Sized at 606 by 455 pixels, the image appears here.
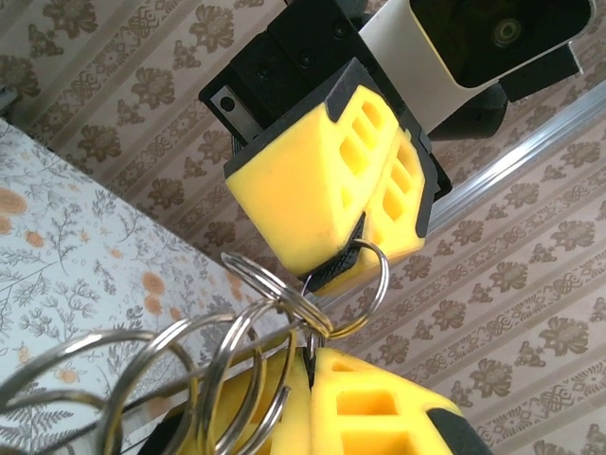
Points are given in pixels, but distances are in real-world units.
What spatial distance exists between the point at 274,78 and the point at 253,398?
11.3cm

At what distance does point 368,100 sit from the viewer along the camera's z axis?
11.0 cm

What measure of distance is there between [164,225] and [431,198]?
70.5 centimetres

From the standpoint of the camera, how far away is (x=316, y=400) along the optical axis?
0.066 m

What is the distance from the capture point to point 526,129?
80.0 cm

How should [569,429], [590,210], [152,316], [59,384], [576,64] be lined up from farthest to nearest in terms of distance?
[590,210]
[569,429]
[152,316]
[59,384]
[576,64]

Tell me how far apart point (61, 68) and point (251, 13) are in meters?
0.298

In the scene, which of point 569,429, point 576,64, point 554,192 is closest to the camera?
point 576,64

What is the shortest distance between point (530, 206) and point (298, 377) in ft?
2.770

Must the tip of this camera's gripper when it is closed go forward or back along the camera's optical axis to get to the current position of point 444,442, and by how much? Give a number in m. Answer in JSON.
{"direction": "back", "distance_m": 0.039}

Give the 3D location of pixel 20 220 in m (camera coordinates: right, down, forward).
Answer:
(-0.329, -0.008, 0.422)

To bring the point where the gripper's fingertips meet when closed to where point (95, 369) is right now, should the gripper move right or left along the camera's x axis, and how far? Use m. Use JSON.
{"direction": "left", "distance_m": 0.222}

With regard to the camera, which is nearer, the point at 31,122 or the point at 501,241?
the point at 31,122

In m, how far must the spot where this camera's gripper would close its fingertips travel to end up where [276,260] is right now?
0.781

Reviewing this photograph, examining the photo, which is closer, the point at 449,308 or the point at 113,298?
the point at 113,298

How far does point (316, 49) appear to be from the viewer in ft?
0.431

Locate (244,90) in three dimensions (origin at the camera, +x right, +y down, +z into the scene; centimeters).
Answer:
(-2.4, -5.4, 14.6)

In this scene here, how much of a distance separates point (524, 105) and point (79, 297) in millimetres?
870

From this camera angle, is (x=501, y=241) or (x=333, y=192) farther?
(x=501, y=241)

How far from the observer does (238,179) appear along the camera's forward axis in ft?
0.324

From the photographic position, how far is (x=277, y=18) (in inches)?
5.06

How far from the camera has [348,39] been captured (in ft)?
0.422

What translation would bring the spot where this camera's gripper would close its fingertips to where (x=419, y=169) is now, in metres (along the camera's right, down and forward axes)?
(0.037, -0.055, 0.030)

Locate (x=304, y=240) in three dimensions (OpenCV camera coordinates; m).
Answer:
(0.000, 0.003, 0.084)

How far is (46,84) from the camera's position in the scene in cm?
55.6

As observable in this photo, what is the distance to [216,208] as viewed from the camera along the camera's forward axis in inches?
29.58

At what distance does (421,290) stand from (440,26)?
0.751 m
